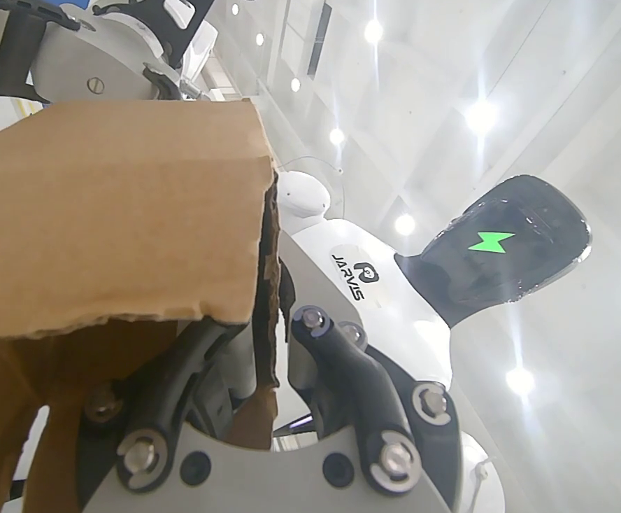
Work out how far point (565, 393) is from the camera's viewpoint. Tell me briefly. About 10.7 feet from the camera.
Work out how far point (479, 131) is from the camera's viewpoint. Tell me briefly. About 11.9 feet from the camera.
Work out how far point (577, 29) is from the camera's viewpoint. Tell me briefly. About 8.8 feet from the camera.
Work out how far point (331, 43) is from the camera's viewpoint. Tell me briefly. About 16.2 feet from the camera.
